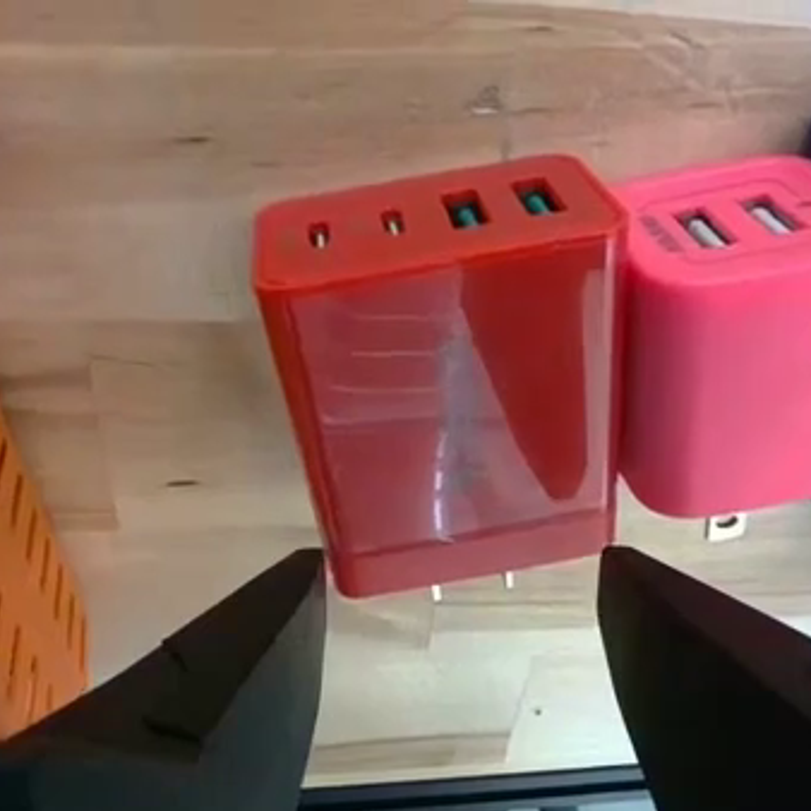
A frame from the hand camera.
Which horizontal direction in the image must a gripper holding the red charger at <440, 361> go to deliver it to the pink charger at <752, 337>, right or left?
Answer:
Right
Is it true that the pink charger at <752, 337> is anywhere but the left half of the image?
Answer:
Yes
